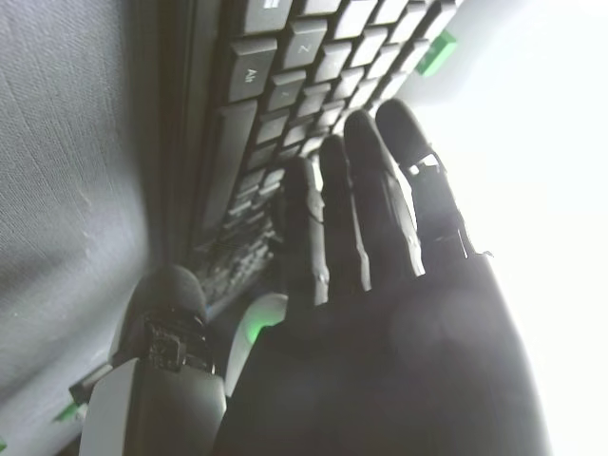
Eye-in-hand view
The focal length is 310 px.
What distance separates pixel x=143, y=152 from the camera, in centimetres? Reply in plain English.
Estimated at 13 cm.
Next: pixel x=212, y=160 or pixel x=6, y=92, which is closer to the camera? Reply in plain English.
Pixel x=6, y=92, I think.
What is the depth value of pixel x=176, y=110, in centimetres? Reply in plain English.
Its depth is about 11 cm.
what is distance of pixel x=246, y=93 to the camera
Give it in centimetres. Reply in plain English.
It's roughly 11 cm from the lens.
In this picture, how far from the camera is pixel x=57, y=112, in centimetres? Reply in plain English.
Approximately 9 cm.
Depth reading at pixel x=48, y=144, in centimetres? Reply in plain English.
Somewhere near 9 cm.
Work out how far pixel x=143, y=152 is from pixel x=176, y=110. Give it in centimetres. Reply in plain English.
Roughly 3 cm in a straight line.
